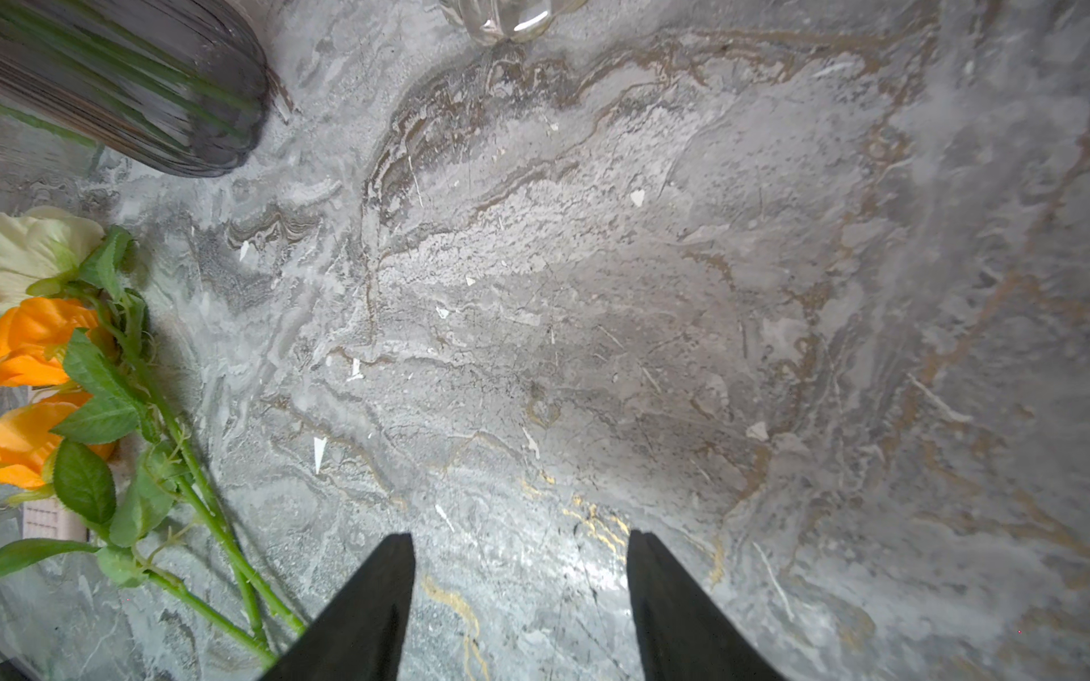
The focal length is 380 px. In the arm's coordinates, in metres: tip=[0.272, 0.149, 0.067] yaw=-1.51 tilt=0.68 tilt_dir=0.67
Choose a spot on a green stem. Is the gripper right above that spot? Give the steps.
Green stem: at (176, 589)
Going straight down, the gripper lands at: (589, 486)
Error right in the picture ≈ -0.251 m
Error up in the picture ≈ -0.083 m
Picture right, in the arm's axes = (cos(yaw), sin(yaw)) = (cos(-1.51), sin(-1.51)) = (0.061, -0.998)
Picture up, in the arm's axes = (-sin(yaw), cos(yaw)) = (0.998, 0.061)
Move = error right × picture right + error up × picture up = -0.251 × (0.061, -0.998) + (-0.083) × (0.998, 0.061) = (-0.098, 0.245) m
New position = tip + move = (0.272, 0.149) + (-0.098, 0.245) = (0.174, 0.394) m
Length of the move = √((-0.098)² + 0.245²) = 0.264 m
Lined up (within 0.02 m)? 0.264 ≥ 0.02, so no
